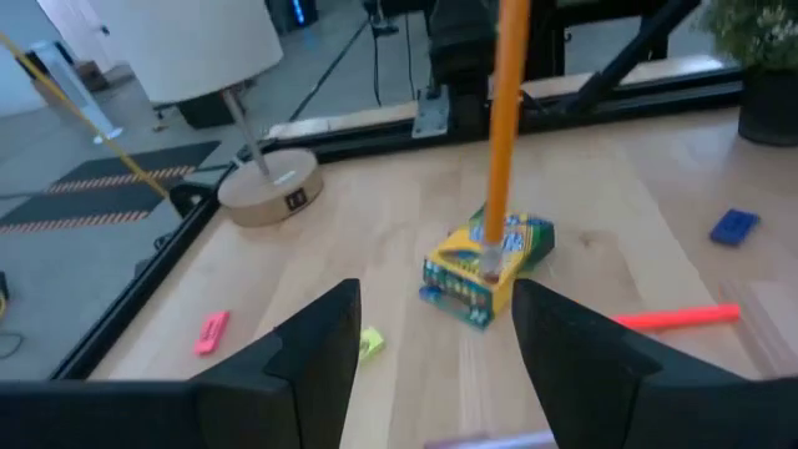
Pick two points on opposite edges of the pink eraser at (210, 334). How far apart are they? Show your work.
True span ≈ 4.4 cm
Edge pixels: (202, 355), (219, 312)
Apparent span = sqrt((219 - 202)^2 + (355 - 312)^2) = 46 px
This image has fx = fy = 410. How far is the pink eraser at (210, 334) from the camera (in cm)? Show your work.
Distance from the camera = focal length * true span / apparent span = 410 * 4.4 / 46 = 39.2 cm
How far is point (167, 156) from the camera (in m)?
3.23
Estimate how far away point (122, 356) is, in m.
0.39
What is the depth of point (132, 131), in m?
3.99
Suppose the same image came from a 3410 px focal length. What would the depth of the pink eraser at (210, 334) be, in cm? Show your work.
Distance from the camera = focal length * true span / apparent span = 3410 * 4.4 / 46 = 326.2 cm
